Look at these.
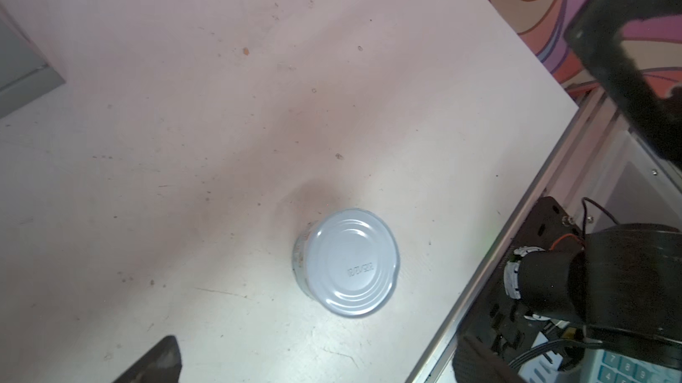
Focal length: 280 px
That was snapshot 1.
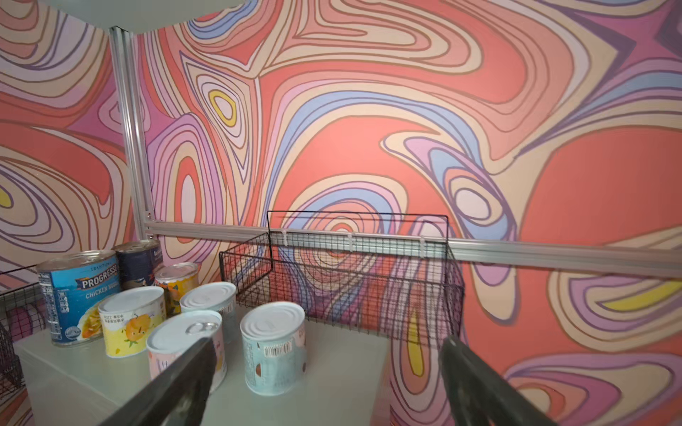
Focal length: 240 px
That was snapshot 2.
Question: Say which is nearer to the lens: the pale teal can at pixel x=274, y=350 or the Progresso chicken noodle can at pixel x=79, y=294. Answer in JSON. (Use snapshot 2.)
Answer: {"answer": "pale teal can"}

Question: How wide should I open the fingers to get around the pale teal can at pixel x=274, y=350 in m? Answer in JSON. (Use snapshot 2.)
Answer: {"answer_m": 0.068}

